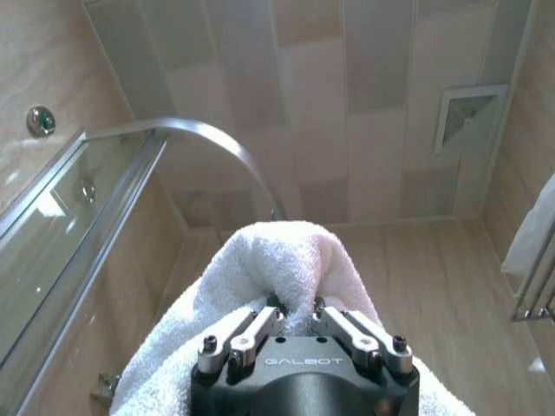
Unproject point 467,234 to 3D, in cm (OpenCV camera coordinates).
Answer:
(116.0, 10.4, 172.5)

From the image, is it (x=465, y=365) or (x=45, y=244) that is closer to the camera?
(x=45, y=244)

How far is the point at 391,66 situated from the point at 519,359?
1.187 m

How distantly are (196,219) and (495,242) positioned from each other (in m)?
1.752

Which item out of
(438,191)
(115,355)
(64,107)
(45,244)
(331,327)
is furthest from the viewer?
(438,191)

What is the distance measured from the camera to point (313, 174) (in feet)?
5.704

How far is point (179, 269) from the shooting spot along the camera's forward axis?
2019 millimetres

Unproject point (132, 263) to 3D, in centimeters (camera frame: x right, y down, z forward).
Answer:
(-85.9, 22.2, 161.8)

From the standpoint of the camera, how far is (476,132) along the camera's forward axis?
149.5cm

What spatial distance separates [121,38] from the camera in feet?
4.562

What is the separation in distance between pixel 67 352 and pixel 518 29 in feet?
7.295

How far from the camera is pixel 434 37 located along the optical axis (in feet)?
4.176

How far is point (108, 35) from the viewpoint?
1.390m

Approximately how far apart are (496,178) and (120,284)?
214.4 centimetres

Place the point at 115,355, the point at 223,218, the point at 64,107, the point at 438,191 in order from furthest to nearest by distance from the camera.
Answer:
1. the point at 223,218
2. the point at 438,191
3. the point at 115,355
4. the point at 64,107

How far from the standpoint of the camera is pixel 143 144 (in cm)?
116.5

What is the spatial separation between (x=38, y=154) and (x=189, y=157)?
2.465 ft

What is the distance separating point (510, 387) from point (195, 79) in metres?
1.849

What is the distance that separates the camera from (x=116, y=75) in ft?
4.916

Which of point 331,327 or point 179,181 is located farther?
point 179,181

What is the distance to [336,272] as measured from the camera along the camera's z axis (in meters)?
0.235

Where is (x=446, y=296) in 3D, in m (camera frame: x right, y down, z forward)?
(0.905, 0.348, 1.523)

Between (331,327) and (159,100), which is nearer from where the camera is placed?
(331,327)
